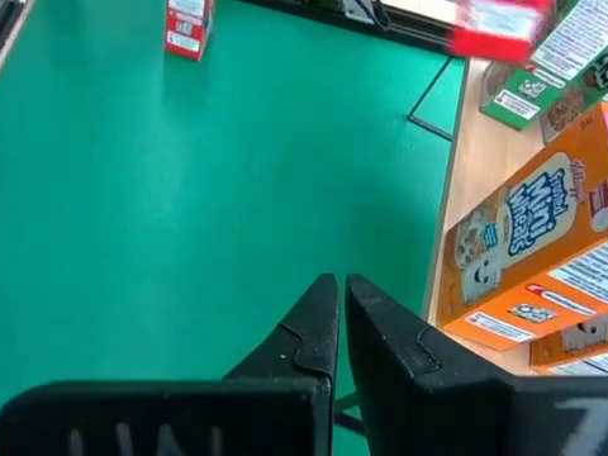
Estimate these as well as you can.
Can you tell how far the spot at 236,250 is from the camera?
It's 0.39 meters away.

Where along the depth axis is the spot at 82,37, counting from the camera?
About 0.46 meters from the camera.

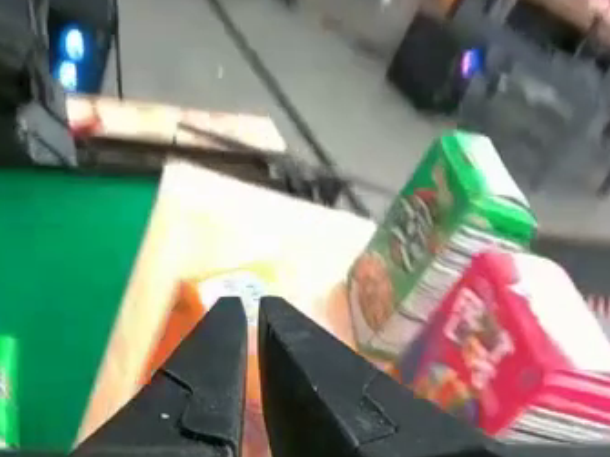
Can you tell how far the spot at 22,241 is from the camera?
It's 0.52 meters away.

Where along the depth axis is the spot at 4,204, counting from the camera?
About 0.55 meters from the camera.

